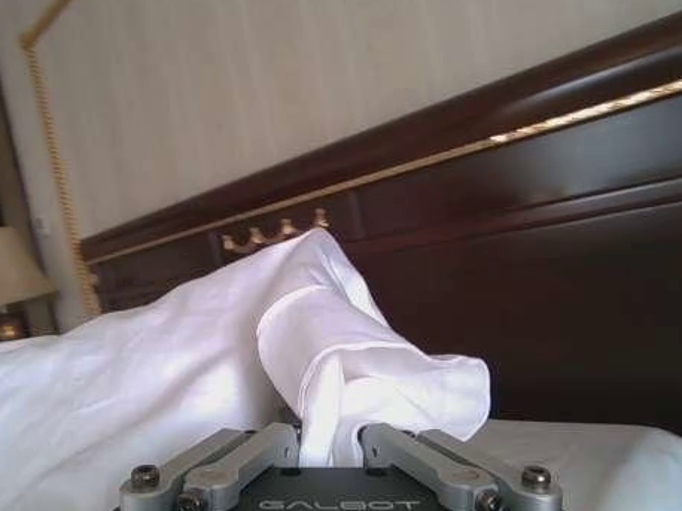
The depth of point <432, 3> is 119 centimeters.
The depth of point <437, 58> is 121 centimeters.
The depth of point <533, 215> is 100 centimeters.
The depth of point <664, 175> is 87 centimeters.
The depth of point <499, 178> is 103 centimeters.
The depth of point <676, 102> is 84 centimeters.
